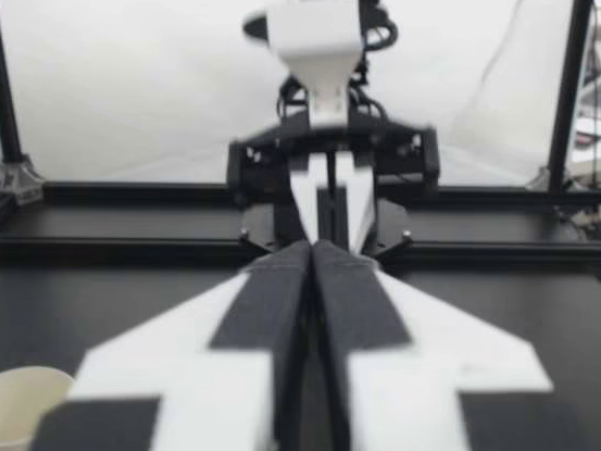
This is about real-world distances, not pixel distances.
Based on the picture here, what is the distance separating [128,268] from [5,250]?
0.459 feet

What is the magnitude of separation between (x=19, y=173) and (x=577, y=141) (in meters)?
0.791

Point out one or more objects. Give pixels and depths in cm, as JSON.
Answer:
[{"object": "cup", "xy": [5, 420], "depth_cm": 46.9}]

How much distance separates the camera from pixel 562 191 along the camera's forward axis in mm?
875

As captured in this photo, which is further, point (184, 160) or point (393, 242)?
point (184, 160)

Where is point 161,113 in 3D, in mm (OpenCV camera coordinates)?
(-179, -144, 898)

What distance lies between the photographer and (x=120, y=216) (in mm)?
833

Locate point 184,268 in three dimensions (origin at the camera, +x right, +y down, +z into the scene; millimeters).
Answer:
(-122, 46, 733)

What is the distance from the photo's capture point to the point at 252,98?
893 millimetres

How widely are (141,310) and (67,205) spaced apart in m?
0.259

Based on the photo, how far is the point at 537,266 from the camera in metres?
0.731

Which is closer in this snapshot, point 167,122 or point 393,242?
point 393,242

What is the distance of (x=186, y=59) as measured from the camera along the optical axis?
868 mm

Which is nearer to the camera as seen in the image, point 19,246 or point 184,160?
point 19,246

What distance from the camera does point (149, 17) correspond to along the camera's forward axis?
0.844 m

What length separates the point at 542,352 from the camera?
60.0 cm

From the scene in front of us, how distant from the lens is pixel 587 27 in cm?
81.8

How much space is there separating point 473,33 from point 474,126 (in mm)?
119
